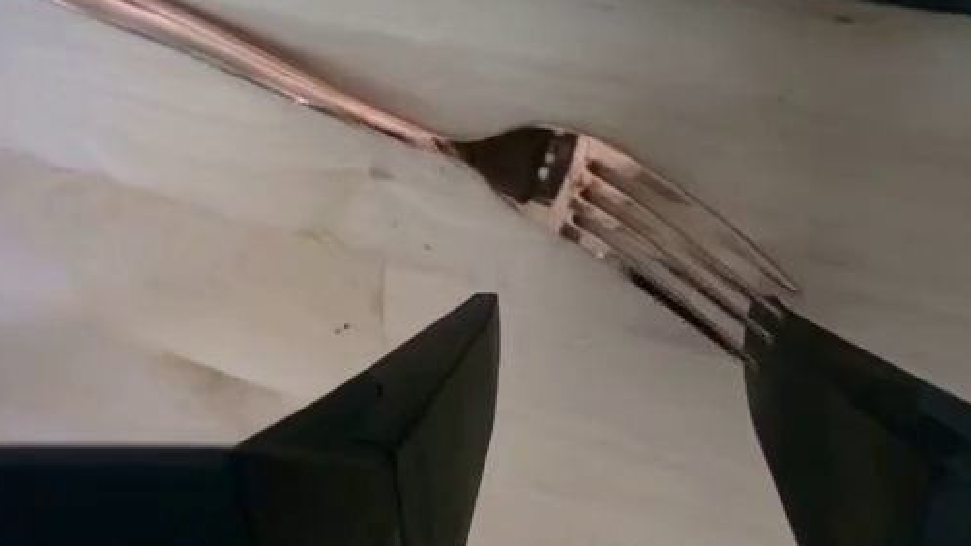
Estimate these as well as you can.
<question>what correction lines the end effector up with the fork at pixel (600,206)? horizontal and vertical
(Unit: mm)</question>
<answer>4 to the left and 15 up</answer>
